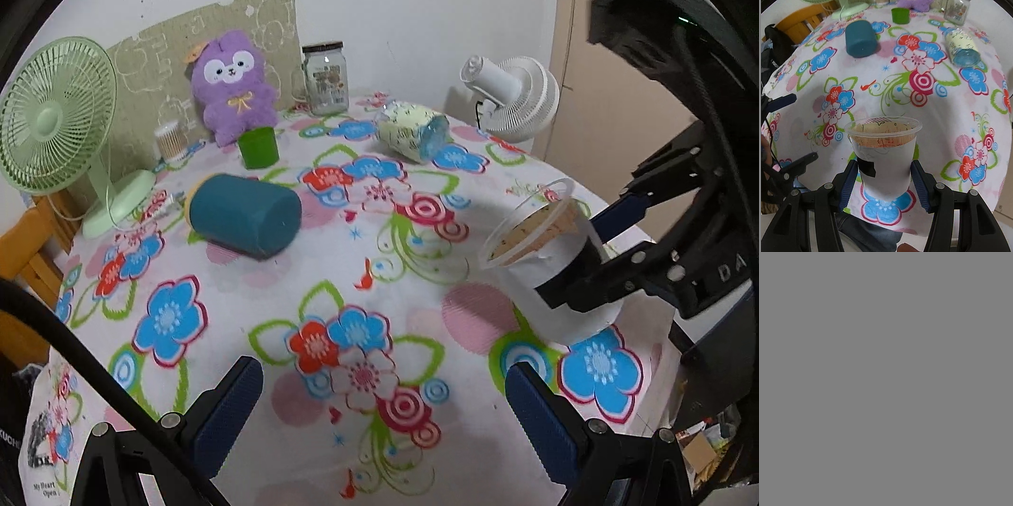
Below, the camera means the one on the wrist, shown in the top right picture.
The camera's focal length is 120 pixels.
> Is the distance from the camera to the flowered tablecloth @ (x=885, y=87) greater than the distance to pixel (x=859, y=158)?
Yes
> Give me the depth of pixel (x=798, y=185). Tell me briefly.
Somewhere near 6.9 inches.
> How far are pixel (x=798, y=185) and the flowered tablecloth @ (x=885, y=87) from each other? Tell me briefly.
Straight line: 10.3 inches.
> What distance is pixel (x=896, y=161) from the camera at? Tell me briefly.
Maybe 3.7 inches.
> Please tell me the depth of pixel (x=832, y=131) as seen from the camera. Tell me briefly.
Roughly 7.4 inches.
